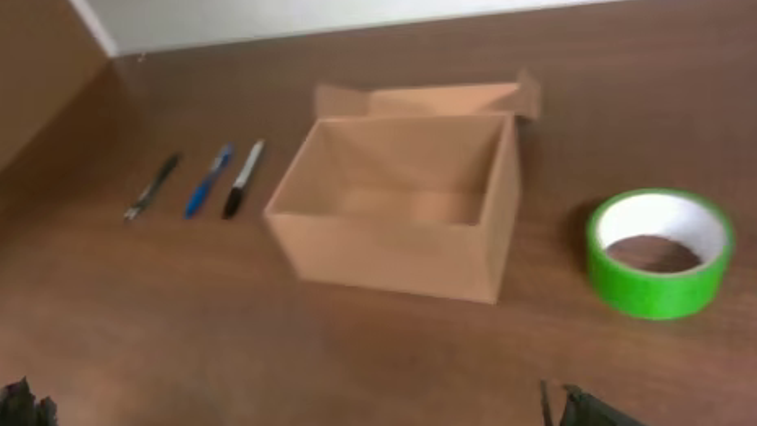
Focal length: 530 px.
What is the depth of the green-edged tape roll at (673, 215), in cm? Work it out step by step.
Physical span ≈ 9.9 cm
Edges: (660, 189), (660, 319)
Span in the image = 319 - 189 = 130 px
Depth = focal length × physical span / span in the image = 530 × 9.9 / 130 = 40.4 cm
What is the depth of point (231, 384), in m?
0.489
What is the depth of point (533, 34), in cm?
68.4
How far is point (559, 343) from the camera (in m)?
0.407
